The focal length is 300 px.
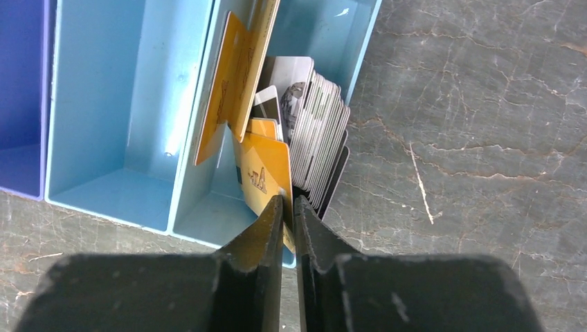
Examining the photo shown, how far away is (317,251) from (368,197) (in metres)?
0.163

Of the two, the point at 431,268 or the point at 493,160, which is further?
the point at 493,160

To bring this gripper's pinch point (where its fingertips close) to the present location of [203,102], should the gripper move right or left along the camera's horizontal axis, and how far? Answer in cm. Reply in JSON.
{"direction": "left", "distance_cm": 4.2}

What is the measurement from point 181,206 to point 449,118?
192mm

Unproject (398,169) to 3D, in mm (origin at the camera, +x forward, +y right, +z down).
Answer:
(227, 81, 2)

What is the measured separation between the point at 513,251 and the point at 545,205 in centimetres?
4.3

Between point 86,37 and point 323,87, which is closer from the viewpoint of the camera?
point 323,87

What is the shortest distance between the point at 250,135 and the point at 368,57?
0.347 ft

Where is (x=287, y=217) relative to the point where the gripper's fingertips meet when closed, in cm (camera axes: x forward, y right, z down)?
(-1.3, 0.0, 0.6)

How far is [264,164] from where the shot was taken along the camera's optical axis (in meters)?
0.156

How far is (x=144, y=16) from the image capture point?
20.6 centimetres

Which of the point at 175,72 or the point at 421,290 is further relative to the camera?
the point at 175,72

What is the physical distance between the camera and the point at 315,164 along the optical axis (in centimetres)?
14.7

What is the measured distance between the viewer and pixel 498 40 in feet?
0.660

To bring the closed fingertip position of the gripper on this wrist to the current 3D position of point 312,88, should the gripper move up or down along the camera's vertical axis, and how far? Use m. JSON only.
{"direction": "up", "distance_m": 0.054}

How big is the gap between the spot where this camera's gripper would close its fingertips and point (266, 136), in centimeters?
3.5

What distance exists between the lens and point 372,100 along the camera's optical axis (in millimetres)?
216

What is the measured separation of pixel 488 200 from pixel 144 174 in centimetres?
26.6

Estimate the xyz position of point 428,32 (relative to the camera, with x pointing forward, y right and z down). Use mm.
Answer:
(202, 93, -92)

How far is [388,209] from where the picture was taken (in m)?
0.235

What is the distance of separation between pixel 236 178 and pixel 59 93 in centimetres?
11.9

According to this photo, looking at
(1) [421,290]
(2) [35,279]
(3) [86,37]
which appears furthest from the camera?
(2) [35,279]

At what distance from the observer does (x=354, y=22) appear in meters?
0.199

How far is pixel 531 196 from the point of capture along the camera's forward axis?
0.742 feet

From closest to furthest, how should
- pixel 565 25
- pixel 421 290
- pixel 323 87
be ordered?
pixel 421 290 < pixel 323 87 < pixel 565 25

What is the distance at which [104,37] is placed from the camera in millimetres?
178

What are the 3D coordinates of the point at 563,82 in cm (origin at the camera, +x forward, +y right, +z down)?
(20.5, 18.8, -5.8)
